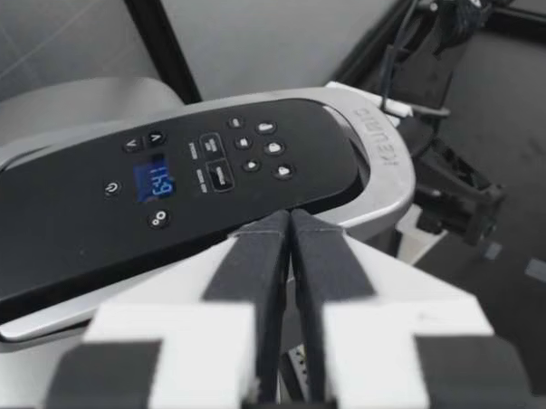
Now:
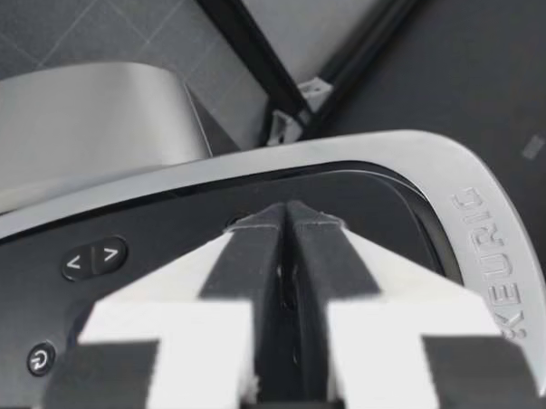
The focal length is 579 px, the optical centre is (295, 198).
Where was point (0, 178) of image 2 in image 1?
[67, 123]
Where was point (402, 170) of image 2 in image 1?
[326, 101]
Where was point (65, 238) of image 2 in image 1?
[122, 137]
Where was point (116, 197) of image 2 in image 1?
[154, 119]
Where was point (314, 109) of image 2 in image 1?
hidden
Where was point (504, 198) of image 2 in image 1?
[382, 112]
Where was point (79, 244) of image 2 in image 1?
[132, 138]
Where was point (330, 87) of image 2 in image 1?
hidden
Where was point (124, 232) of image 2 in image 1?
[162, 130]
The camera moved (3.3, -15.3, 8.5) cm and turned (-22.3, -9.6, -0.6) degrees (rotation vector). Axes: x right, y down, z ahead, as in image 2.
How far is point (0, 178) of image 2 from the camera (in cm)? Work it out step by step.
Match in image 1: (67, 123)
Lens distortion: small
Corrected for the turn = (67, 123) rotated by (22.3, 9.6, 0.6) degrees = (153, -123)
Disparity in y = -123 - 178 = -301 px
Pixels from centre = -123 - 198 = -321 px
Depth = (focal length * move down - pixels from centre * move ahead) / disparity = (579 * (-15.3) - (-321) * 8.5) / (-301) = (-8858.7 - (-2728.5)) / (-301) = -6130.2 / (-301) = 20.4 cm
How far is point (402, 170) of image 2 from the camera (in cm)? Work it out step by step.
Match in image 1: (326, 101)
Lens distortion: small
Corrected for the turn = (326, 101) rotated by (22.3, 9.6, 0.6) degrees = (442, -167)
Disparity in y = -167 - 170 = -337 px
Pixels from centre = -167 - 198 = -365 px
Depth = (focal length * move down - pixels from centre * move ahead) / disparity = (579 * (-15.3) - (-365) * 8.5) / (-337) = (-8858.7 - (-3102.5)) / (-337) = -5756.2 / (-337) = 17.1 cm
